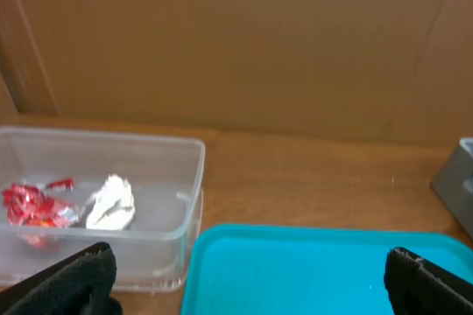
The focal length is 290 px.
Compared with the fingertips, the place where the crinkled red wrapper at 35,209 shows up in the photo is higher.
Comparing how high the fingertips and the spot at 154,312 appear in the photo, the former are higher.
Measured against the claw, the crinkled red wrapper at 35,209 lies left.
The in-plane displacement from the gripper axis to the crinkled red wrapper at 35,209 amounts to 11.8 inches left and 6.5 inches down.
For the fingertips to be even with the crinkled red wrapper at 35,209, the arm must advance 9.8 inches.
